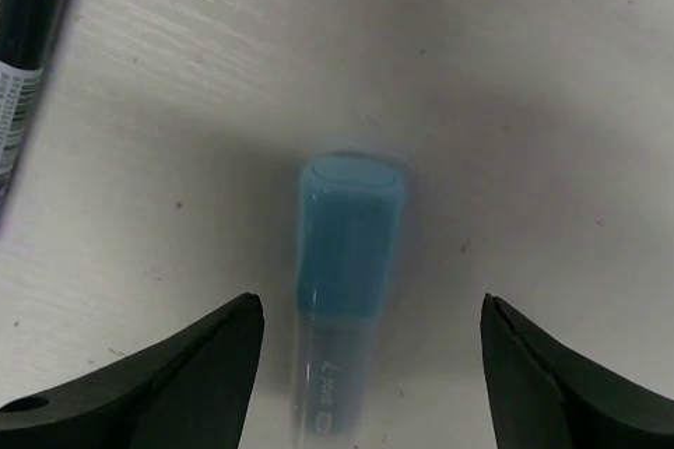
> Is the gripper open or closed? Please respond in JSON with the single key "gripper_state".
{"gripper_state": "open"}
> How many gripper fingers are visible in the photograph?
Two gripper fingers
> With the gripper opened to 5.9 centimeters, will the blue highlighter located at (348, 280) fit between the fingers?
yes
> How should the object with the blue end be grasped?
Gently, across its narrow sides
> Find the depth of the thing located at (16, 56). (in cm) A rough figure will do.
11 centimeters
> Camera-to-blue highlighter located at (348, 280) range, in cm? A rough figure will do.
14 centimeters
